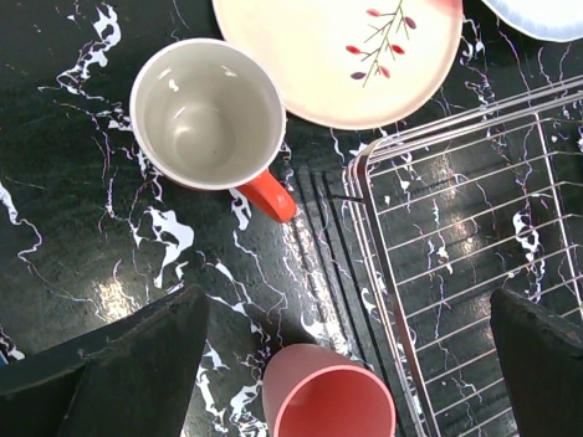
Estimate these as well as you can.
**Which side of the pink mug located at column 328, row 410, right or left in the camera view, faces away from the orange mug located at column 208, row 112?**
right

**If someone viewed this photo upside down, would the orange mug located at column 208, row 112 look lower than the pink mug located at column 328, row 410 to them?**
yes

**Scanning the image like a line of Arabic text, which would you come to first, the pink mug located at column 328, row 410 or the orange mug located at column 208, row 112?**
the pink mug

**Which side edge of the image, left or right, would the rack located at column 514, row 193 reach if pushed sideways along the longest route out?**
left

